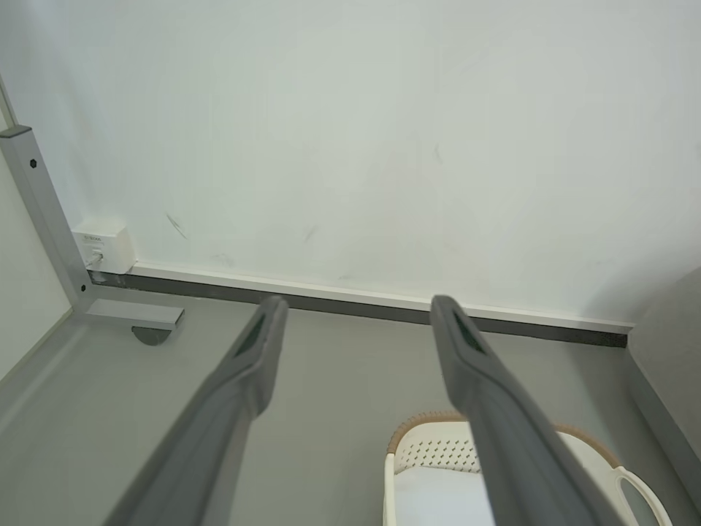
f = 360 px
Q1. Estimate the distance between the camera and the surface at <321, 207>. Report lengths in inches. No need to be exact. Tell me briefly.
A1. 26 inches from the camera.

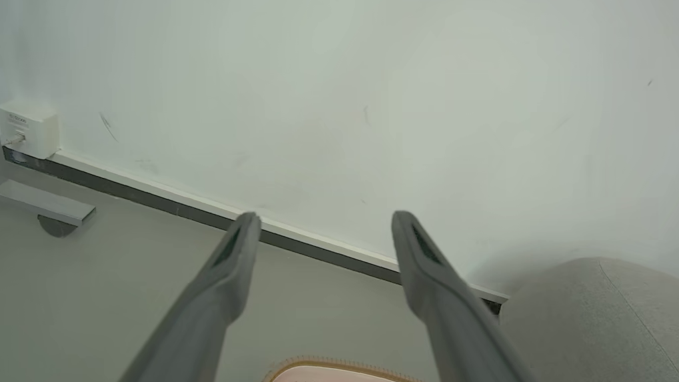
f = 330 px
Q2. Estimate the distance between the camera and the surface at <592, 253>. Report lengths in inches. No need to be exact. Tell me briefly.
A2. 29 inches from the camera.

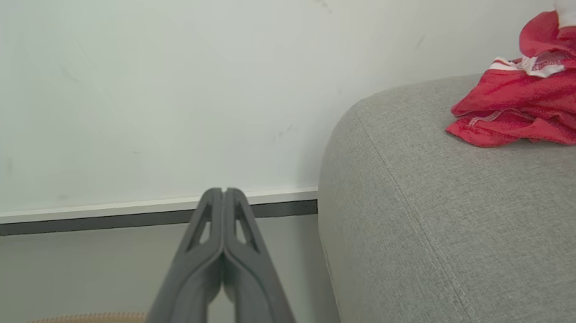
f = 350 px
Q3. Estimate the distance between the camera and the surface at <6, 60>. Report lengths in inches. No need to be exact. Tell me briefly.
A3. 20 inches from the camera.

